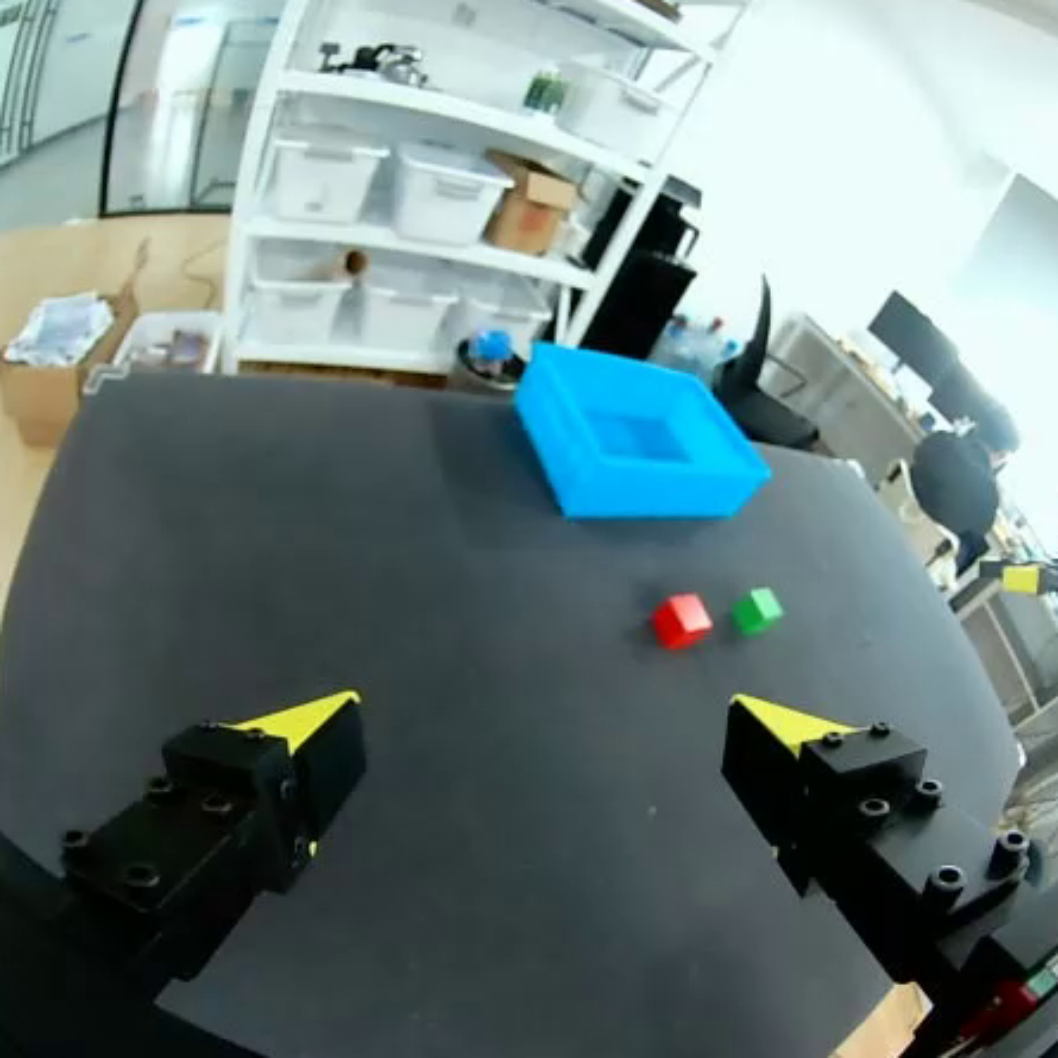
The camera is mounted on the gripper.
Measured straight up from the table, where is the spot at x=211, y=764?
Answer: roughly 18.8 centimeters
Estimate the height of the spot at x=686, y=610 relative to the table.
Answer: roughly 2.8 centimeters
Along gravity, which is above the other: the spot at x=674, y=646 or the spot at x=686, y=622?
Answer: the spot at x=686, y=622
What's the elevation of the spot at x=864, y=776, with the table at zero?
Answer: roughly 23.4 centimeters
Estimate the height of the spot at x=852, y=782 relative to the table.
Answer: roughly 23.3 centimeters
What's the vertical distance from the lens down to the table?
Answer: roughly 27.4 centimeters
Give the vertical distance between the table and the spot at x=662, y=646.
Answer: roughly 0.0 centimeters
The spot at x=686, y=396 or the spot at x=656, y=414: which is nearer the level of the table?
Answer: the spot at x=656, y=414
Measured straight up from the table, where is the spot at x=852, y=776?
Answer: roughly 23.4 centimeters
